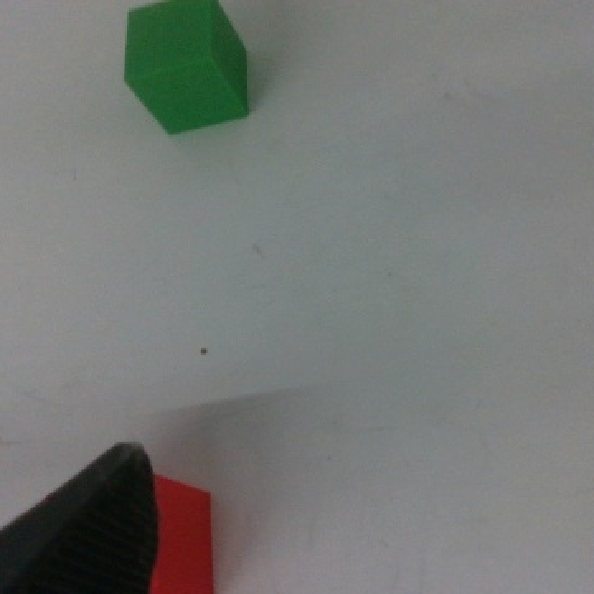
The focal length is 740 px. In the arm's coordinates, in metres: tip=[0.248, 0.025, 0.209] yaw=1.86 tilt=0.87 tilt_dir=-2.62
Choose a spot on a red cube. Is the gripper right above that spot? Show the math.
Red cube: pixel (180, 540)
Spot straight below the gripper: below the image
Error right in the image ≈ -0.123 m
Error up in the image ≈ 0.029 m
Image right, in the arm's axes = (cos(yaw), sin(yaw)) = (cos(1.86), sin(1.86)) = (-0.285, 0.958)
Image up, in the arm's axes = (-sin(yaw), cos(yaw)) = (-0.958, -0.285)
Move = error right × image right + error up × image up = -0.123 × (-0.285, 0.958) + 0.029 × (-0.958, -0.285) = (0.007, -0.126) m
Goal = tip + move = (0.248, 0.025) + (0.007, -0.126) = (0.255, -0.101) m
Length of the move = √(0.007² + (-0.126)²) = 0.126 m
Lined up (within 0.02 m)? 0.126 ≥ 0.02, so no
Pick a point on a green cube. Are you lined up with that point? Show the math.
Green cube: pixel (188, 65)
Spot straight below the gripper: below the image
Error right in the image ≈ -0.127 m
Error up in the image ≈ 0.264 m
Image right, in the arm's axes = (cos(yaw), sin(yaw)) = (cos(1.86), sin(1.86)) = (-0.285, 0.958)
Image up, in the arm's axes = (-sin(yaw), cos(yaw)) = (-0.958, -0.285)
Move = error right × image right + error up × image up = -0.127 × (-0.285, 0.958) + 0.264 × (-0.958, -0.285) = (-0.217, -0.197) m
Goal = tip + move = (0.248, 0.025) + (-0.217, -0.197) = (0.031, -0.172) m
Length of the move = √((-0.217)² + (-0.197)²) = 0.293 m
Lined up (within 0.02 m)? 0.293 ≥ 0.02, so no
